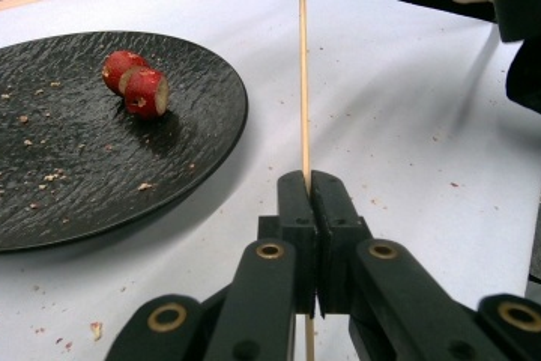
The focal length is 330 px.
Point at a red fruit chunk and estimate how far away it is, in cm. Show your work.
Location: (122, 60)
Endpoints: (106, 86), (134, 53)
Size in the image = √((134 - 106)² + (86 - 53)²) = 43 px
Real size ≈ 2.9 cm
Depth = focal length · real size / size in the image = 330 · 2.9 / 43 = 22.3 cm
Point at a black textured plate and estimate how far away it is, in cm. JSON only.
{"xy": [53, 172], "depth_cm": 17.7}
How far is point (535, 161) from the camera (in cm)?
21.8
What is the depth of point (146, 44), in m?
0.263
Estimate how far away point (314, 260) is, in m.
0.081
